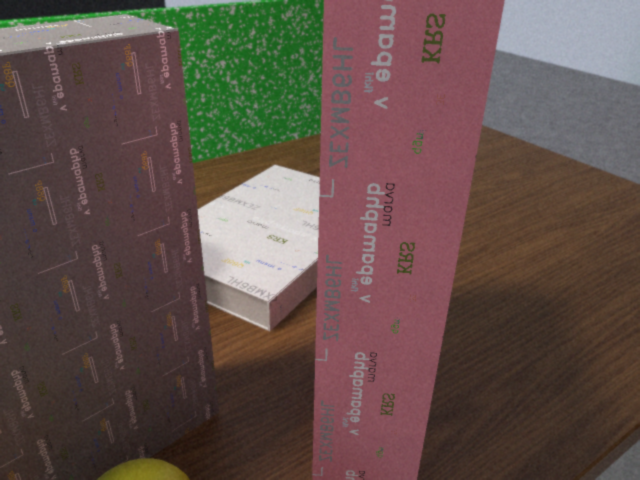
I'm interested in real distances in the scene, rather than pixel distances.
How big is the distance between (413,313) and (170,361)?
187mm

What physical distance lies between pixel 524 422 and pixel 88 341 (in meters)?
0.307

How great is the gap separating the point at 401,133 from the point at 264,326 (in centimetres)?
33.0

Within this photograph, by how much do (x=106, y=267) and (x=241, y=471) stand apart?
17.0cm

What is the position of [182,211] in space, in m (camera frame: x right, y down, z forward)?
(-0.078, -0.016, 0.311)

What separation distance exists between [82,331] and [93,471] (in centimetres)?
10.6

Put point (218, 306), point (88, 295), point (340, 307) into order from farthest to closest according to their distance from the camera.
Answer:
1. point (218, 306)
2. point (88, 295)
3. point (340, 307)

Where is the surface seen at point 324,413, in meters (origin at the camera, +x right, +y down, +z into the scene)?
(0.002, 0.084, 0.266)

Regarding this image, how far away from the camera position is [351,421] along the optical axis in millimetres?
267

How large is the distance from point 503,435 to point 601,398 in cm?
9.4

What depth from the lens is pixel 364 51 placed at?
0.177 metres

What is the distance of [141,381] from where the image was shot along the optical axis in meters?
0.340

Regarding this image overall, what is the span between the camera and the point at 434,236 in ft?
0.688

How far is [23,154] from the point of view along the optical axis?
238mm

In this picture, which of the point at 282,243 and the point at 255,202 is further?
the point at 255,202

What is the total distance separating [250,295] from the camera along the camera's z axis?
1.578ft

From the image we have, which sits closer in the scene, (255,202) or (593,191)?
(255,202)

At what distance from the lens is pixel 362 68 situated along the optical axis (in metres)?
0.179

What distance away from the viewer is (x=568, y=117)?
367.0 centimetres

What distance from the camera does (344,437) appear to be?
27.4 cm

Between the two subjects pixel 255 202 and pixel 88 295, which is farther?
pixel 255 202

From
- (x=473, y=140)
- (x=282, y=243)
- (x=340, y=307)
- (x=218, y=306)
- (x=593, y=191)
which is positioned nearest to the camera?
(x=473, y=140)

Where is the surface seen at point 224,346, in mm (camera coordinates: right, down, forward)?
(-81, 90, 468)
